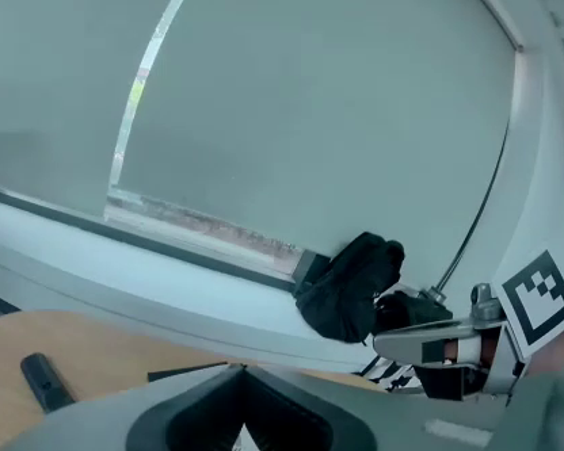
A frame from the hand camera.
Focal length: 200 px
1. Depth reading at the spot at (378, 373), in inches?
32.4 inches.
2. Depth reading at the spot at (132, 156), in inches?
21.7 inches.
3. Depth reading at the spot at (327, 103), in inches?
26.8 inches.
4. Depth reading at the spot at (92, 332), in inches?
9.2 inches.
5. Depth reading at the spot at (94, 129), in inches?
19.2 inches.
